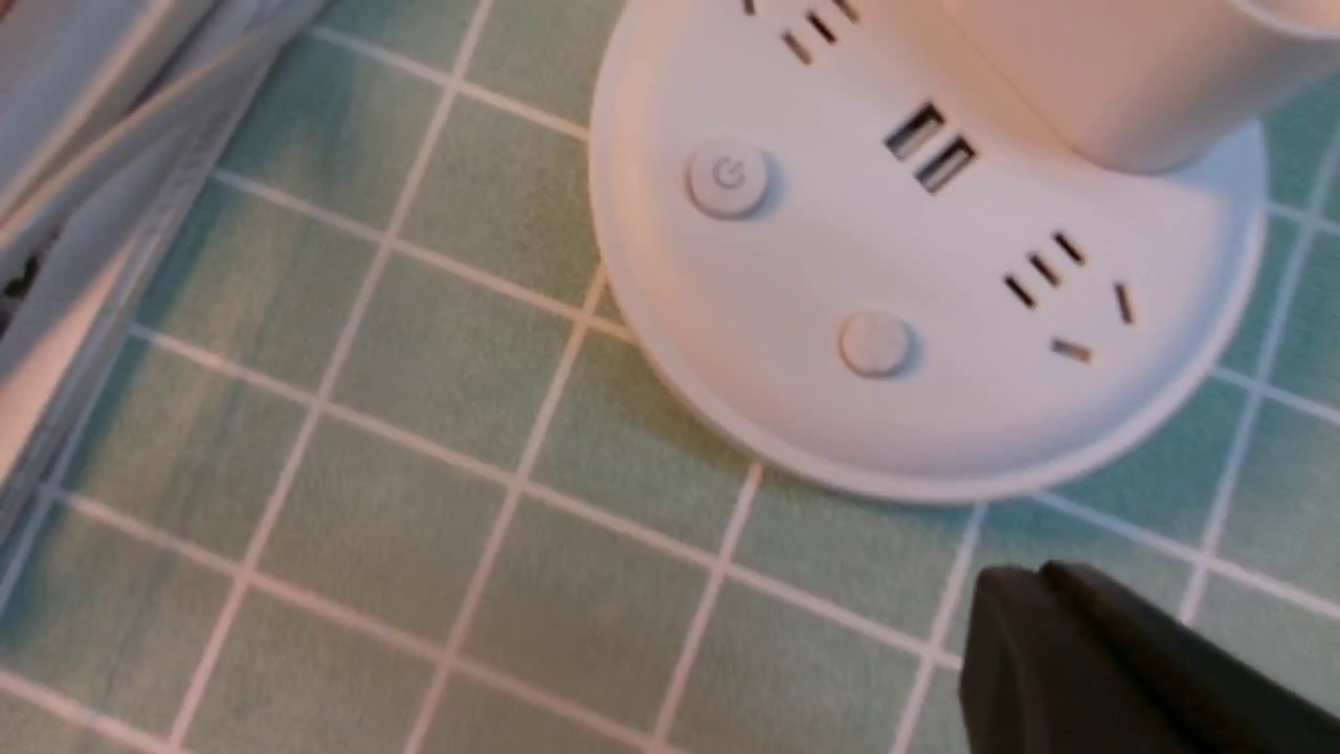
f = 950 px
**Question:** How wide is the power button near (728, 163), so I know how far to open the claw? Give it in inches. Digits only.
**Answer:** 0.6

